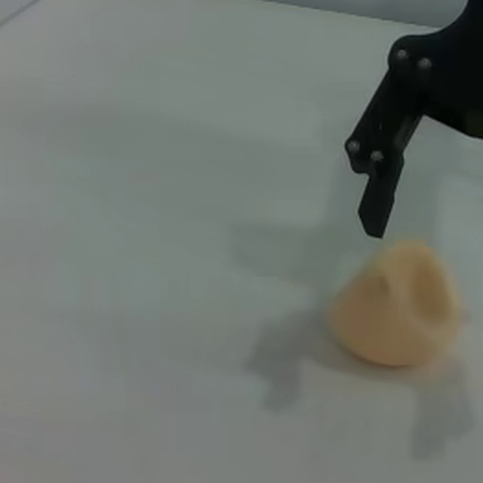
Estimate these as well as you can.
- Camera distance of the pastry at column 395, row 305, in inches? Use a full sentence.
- The distance between the lens and the pastry at column 395, row 305 is 19.6 inches.
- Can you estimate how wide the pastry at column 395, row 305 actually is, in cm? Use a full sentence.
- To grasp the pastry at column 395, row 305, the gripper must open about 5.9 centimeters.
